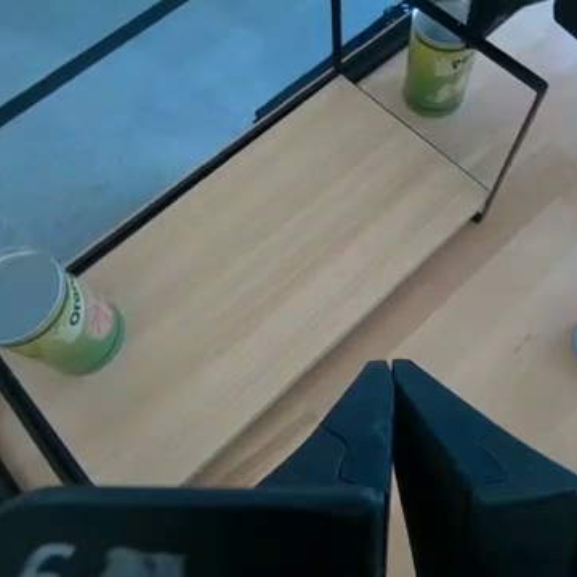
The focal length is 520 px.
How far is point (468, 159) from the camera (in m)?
0.538
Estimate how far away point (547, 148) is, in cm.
54.2
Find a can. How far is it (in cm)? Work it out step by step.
Location: (31, 311)
Edge pixels: (26, 355), (60, 267)
Apparent size = √((60 - 26)² + (355 - 267)²) = 94 px
Actual size ≈ 6.3 cm
Distance from the camera = focal length × actual size / apparent size = 520 × 6.3 / 94 = 34.9 cm
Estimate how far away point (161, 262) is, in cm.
45.2
